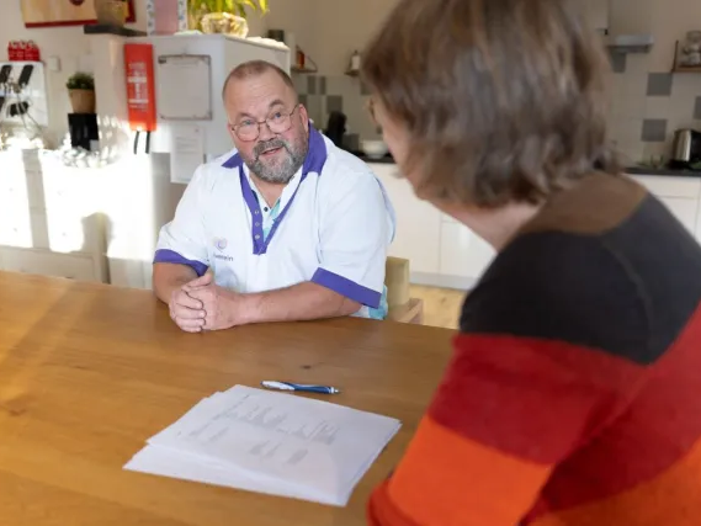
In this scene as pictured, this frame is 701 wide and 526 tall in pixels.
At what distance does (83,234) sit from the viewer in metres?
3.64

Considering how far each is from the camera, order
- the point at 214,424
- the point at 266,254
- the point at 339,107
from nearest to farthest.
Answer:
the point at 214,424
the point at 266,254
the point at 339,107

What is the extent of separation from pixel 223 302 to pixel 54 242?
292cm

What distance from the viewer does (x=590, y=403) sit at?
0.44 meters

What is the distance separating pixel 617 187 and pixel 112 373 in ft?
2.71

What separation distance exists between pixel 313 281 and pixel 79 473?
2.36 ft

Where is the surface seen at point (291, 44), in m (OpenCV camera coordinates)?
(-0.38, -1.40, 4.09)

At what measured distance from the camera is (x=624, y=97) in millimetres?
3892

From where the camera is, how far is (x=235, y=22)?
305cm

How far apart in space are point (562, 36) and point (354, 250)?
99 centimetres

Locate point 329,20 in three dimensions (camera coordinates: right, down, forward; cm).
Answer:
(-14, -168, 444)

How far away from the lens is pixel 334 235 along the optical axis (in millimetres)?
1483

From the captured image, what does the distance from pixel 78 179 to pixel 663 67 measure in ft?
11.4

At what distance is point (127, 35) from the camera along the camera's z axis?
10.7 feet

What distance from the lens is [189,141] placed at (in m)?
3.06

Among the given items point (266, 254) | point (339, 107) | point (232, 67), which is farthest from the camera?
point (339, 107)

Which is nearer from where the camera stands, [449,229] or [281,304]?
[281,304]

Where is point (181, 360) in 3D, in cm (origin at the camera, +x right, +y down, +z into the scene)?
(-28, 16, 108)

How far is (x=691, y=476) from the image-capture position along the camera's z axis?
0.48 m

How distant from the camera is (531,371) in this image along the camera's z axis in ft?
1.42

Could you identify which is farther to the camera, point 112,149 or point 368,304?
point 112,149

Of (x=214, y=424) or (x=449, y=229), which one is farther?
(x=449, y=229)

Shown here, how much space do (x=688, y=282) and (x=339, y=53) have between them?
4249mm
